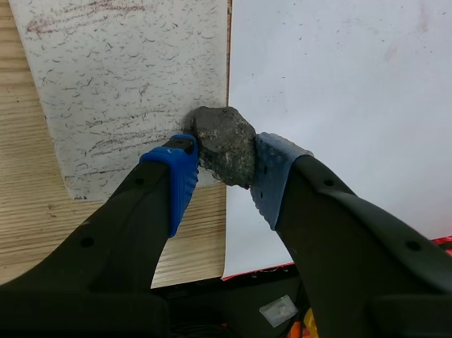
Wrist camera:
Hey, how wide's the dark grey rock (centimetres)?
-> 2.2 cm
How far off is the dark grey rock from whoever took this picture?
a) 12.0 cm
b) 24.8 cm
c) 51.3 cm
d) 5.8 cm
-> a) 12.0 cm
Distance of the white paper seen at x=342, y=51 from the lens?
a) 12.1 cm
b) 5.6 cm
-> a) 12.1 cm
